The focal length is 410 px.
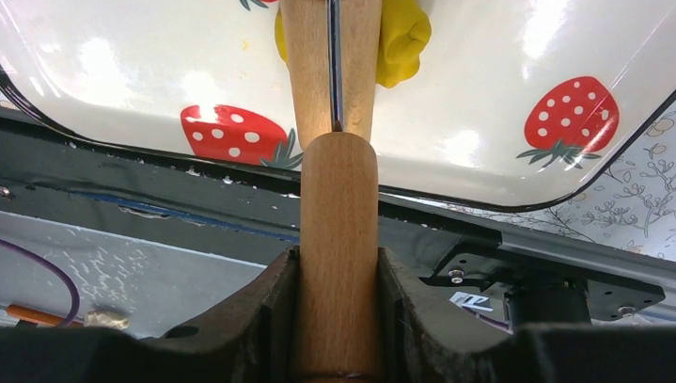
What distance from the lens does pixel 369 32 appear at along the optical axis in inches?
6.20

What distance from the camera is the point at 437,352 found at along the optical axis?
6.2 centimetres

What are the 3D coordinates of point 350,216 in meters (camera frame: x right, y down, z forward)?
(0.004, 0.008, 0.131)

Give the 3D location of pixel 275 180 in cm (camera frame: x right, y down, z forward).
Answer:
(-4.7, -0.8, 30.9)

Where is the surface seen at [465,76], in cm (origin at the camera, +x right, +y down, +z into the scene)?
(6.7, -6.0, 21.3)

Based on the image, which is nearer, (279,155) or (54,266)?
(279,155)

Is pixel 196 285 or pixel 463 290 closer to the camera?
pixel 463 290

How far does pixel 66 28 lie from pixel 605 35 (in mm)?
267

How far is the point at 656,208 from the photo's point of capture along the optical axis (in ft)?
0.915

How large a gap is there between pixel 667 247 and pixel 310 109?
31.3cm

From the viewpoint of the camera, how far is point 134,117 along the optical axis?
259 mm

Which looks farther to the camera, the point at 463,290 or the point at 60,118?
the point at 463,290

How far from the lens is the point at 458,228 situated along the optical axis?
1.064 ft

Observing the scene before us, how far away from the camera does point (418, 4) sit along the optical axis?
18.6cm

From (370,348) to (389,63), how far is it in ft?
0.428

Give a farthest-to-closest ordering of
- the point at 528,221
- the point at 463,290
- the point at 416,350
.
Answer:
the point at 463,290
the point at 528,221
the point at 416,350

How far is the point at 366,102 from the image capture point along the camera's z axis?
17.7cm

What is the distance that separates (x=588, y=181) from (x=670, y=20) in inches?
3.80

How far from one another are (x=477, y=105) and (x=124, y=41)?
19.4 cm

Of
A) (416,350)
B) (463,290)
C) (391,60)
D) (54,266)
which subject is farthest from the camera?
(54,266)

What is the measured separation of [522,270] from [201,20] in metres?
0.300

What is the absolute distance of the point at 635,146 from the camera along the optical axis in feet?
0.785

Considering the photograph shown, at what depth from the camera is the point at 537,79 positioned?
21.0cm
